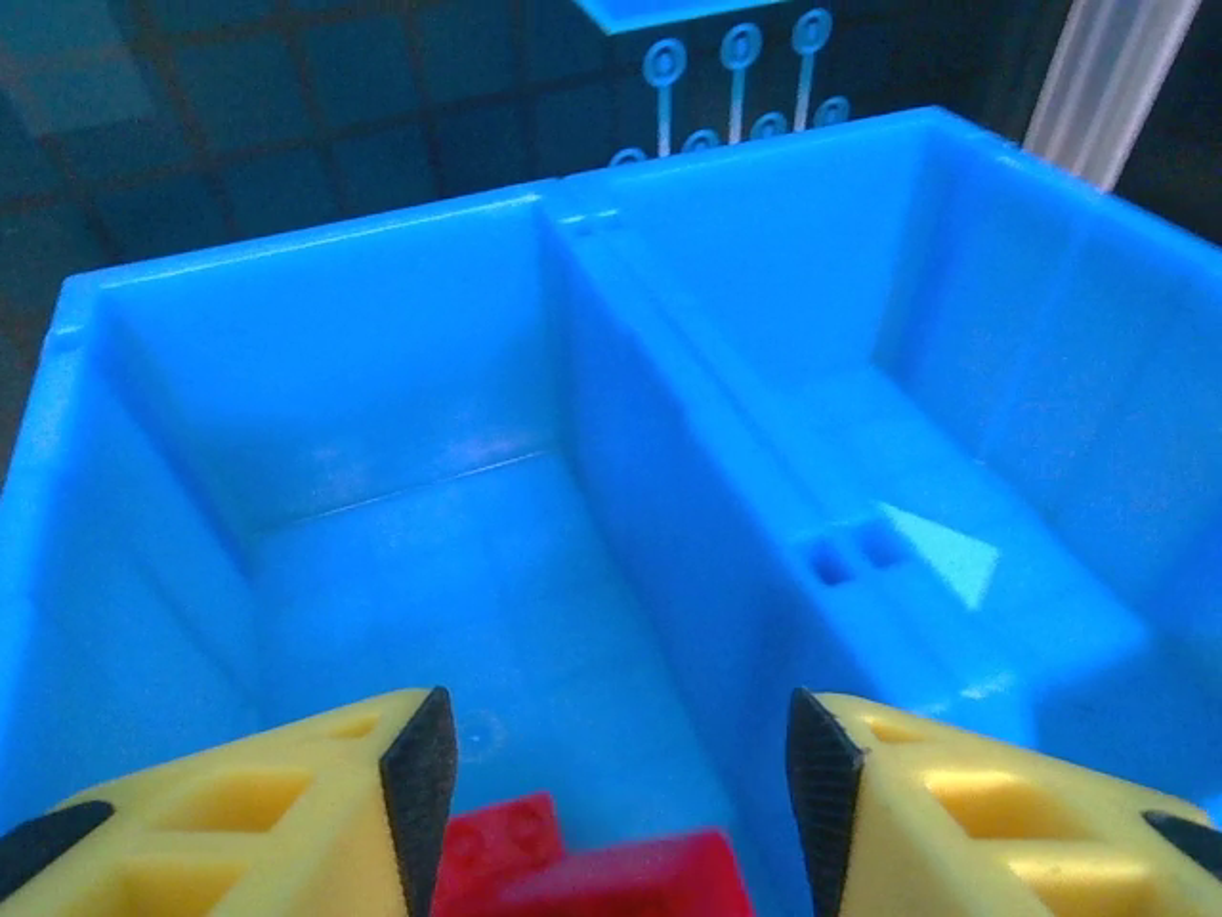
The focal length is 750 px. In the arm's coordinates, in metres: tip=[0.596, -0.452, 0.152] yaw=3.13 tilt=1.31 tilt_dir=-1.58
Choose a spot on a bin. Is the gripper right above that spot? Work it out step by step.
Bin: at (625, 453)
Spot straight below the gripper: below the image
Error right in the image ~ 0.001 m
Error up in the image ~ 0.114 m
Image right, in the arm's axes = (cos(yaw), sin(yaw)) = (cos(3.13), sin(3.13)) = (-1.000, 0.012)
Image up, in the arm's axes = (-sin(yaw), cos(yaw)) = (-0.012, -1.000)
Move = error right * image right + error up * image up = 0.001 * (-1.000, 0.012) + 0.114 * (-0.012, -1.000) = (-0.002, -0.114) m
Goal = tip + move = (0.596, -0.452) + (-0.002, -0.114) = (0.594, -0.566) m
Length of the move = sqrt((-0.002)**2 + (-0.114)**2) = 0.114 m
Lined up (within 0.02 m)? 0.114 >= 0.02, so no
